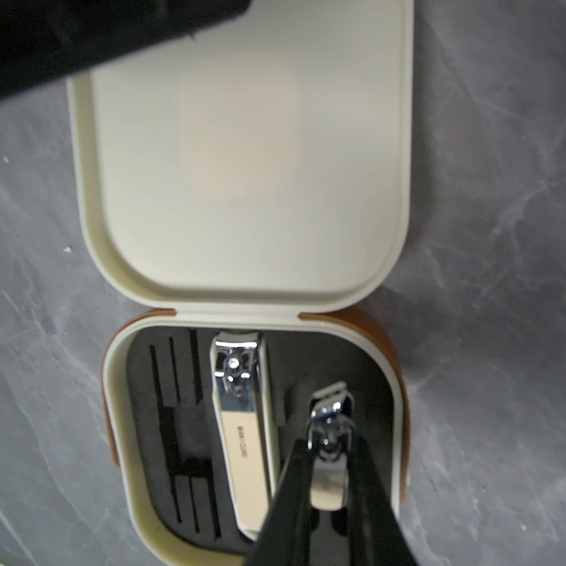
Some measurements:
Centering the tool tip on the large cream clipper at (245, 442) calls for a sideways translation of 2.5 centimetres left.
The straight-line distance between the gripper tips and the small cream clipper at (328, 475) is 1.1 centimetres.
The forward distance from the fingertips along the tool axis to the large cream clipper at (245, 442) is 1.5 centimetres.
